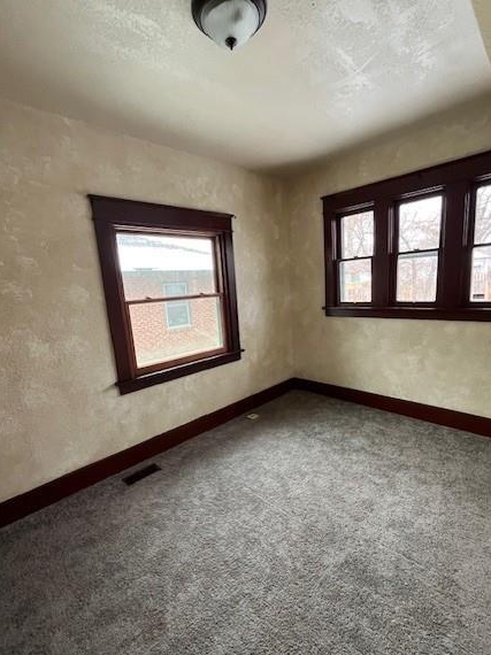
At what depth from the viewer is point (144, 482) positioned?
2281 mm

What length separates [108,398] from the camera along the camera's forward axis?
2.38 metres

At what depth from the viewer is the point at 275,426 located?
3.00 metres

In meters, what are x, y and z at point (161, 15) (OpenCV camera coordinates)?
(-0.36, -1.35, 1.38)

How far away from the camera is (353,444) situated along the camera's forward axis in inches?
101

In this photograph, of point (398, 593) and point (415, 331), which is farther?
point (415, 331)

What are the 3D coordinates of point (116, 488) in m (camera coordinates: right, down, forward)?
(-0.97, 1.23, 2.23)

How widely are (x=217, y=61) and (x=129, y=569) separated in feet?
8.96

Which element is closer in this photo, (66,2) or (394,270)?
(66,2)

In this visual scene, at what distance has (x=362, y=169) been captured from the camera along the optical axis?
3.01 metres

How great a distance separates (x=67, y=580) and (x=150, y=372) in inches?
56.3

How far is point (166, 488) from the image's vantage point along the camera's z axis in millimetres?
2172

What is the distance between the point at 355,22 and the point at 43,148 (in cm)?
197

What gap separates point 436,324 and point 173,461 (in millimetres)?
2652

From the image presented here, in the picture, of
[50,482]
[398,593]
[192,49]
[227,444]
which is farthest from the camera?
[227,444]

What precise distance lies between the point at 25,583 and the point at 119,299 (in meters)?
1.79

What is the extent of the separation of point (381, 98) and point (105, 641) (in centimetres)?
339

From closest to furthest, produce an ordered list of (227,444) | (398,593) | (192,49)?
(398,593) → (192,49) → (227,444)

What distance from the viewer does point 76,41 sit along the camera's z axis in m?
1.50

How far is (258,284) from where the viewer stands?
11.4ft

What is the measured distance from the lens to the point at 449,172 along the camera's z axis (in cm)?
249

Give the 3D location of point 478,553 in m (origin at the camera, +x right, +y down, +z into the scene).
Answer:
(1.20, 1.17, 1.45)

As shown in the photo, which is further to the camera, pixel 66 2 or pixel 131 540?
pixel 131 540
